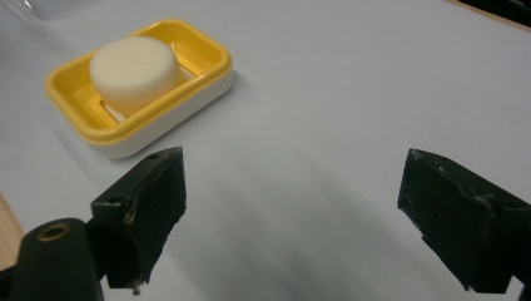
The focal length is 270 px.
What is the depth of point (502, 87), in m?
0.275
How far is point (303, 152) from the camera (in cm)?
22.0
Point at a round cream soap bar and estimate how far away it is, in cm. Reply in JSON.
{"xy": [135, 70], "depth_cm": 19.7}
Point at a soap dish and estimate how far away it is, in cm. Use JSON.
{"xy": [117, 134], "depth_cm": 18.2}
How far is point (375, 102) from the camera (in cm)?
25.6
